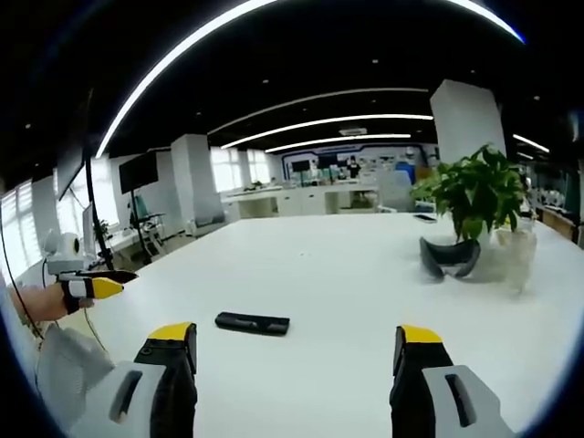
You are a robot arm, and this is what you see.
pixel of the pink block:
no pink block in view
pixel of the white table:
(347, 274)
